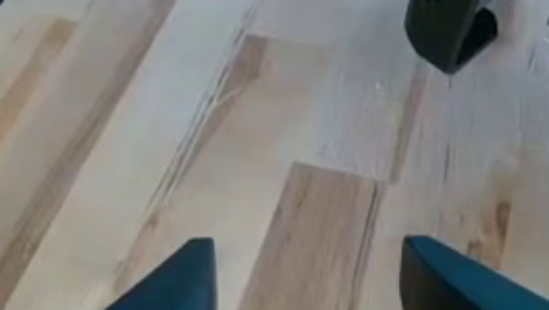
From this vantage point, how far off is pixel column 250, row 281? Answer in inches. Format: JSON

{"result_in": 10.1}

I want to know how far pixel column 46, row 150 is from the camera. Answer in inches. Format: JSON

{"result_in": 11.8}

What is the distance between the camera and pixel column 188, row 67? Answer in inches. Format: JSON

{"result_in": 12.5}

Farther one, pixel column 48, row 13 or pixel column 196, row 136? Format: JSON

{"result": "pixel column 48, row 13"}

